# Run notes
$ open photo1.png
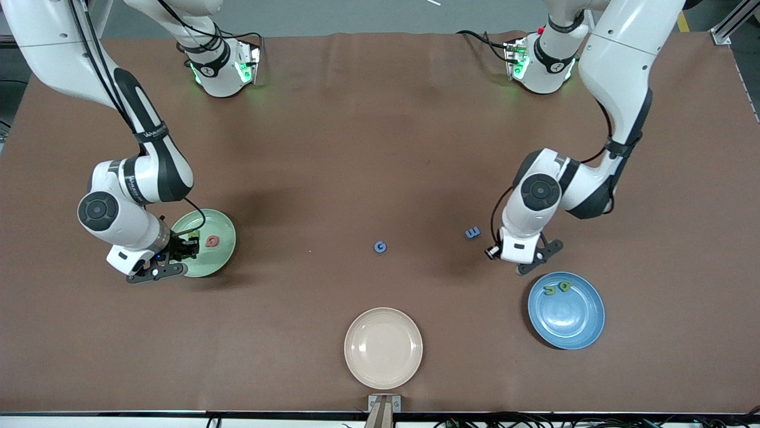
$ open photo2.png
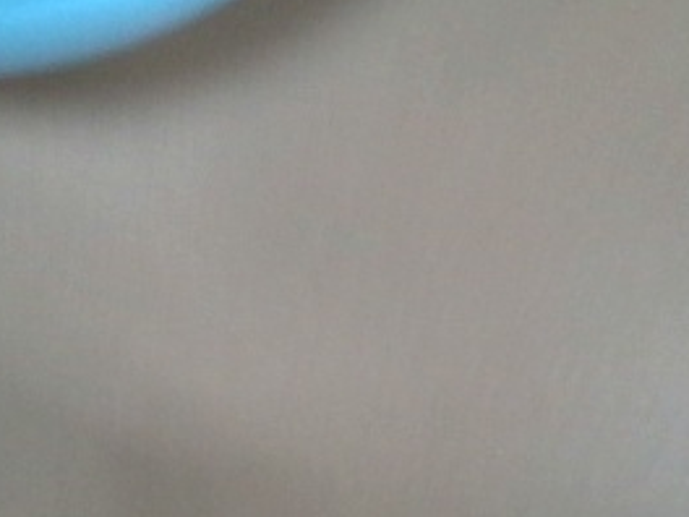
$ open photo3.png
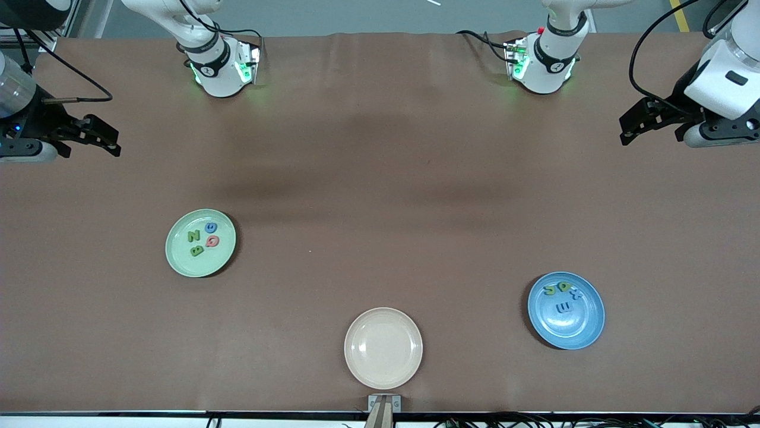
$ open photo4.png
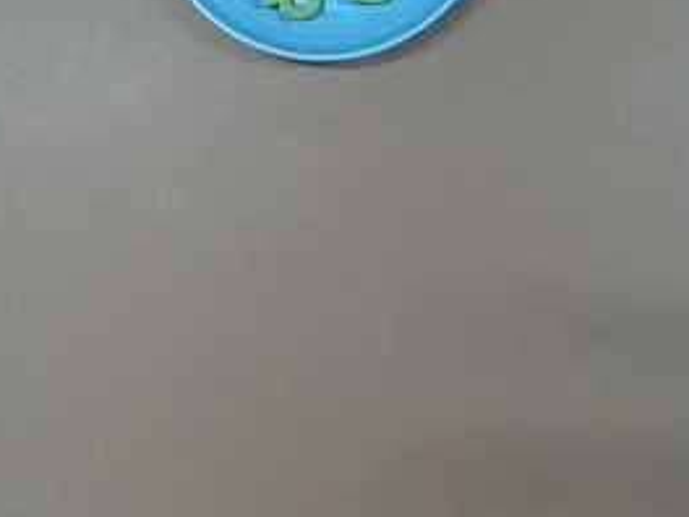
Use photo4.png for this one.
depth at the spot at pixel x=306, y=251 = 61 centimetres
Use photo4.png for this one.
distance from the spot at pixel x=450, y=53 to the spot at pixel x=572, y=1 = 8 centimetres
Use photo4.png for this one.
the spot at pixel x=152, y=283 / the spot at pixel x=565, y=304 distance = 25 centimetres
